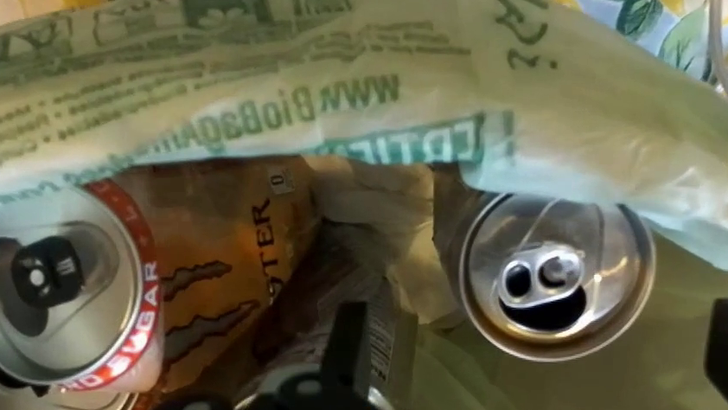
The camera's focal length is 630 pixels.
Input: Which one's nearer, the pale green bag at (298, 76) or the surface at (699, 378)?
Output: It's the pale green bag at (298, 76).
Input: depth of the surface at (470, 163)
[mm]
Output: That's 133 mm.
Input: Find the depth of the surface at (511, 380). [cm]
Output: Depth: 27.9 cm.
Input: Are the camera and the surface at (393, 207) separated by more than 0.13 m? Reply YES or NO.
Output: YES
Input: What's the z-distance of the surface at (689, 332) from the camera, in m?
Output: About 0.219 m.
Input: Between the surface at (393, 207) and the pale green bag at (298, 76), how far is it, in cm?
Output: Looks like 19.0 cm.
